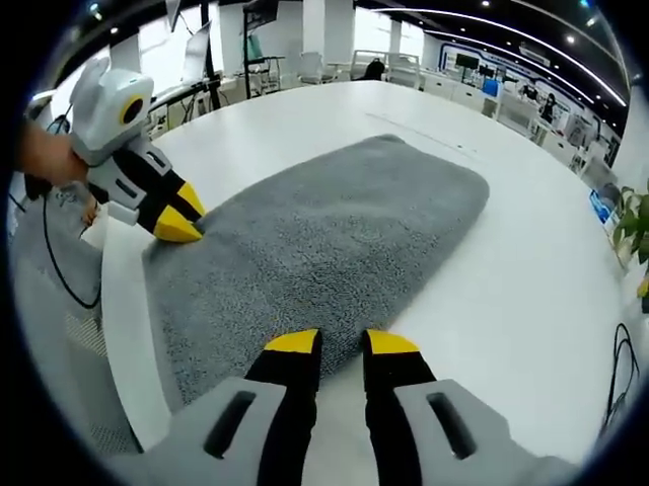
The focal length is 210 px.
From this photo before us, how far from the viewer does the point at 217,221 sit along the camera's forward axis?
0.606ft

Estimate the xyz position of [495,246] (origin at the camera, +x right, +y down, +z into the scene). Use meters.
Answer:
(0.166, 0.011, 0.179)

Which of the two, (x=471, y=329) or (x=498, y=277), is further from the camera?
(x=498, y=277)

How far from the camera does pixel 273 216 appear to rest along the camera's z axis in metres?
0.19

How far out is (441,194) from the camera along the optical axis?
203 millimetres

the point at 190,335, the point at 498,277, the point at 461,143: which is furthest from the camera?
the point at 461,143

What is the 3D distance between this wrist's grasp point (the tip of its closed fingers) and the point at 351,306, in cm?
1.1

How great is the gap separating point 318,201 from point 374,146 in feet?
0.47

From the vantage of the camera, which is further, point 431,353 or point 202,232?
point 202,232

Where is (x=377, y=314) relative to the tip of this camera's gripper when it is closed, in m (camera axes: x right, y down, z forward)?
(0.016, -0.005, 0.003)

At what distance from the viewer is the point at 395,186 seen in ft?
0.69

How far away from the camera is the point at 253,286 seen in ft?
0.46

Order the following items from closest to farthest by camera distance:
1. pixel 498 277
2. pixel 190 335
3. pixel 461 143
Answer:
pixel 190 335 < pixel 498 277 < pixel 461 143

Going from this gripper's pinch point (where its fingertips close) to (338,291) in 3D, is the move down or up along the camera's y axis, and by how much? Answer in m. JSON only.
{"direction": "up", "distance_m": 0.019}

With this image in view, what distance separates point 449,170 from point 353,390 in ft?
0.84

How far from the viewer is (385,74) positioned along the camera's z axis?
203.2 cm

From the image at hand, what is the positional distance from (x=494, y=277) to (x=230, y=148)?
41.3cm

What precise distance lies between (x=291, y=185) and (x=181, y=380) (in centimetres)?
20.8

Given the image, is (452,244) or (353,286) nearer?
(353,286)

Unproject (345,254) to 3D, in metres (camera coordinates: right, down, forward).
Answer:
(0.007, 0.013, 0.153)

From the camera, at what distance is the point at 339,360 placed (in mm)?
114

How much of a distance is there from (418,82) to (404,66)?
1.039ft

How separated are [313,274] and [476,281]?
13.7cm

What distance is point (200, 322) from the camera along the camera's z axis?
0.12 meters

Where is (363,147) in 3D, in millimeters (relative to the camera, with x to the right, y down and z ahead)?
(38, -123, 276)

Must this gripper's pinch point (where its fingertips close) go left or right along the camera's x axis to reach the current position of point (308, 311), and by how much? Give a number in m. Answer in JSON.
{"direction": "left", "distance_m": 0.029}

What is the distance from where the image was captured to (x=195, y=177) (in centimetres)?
26.2
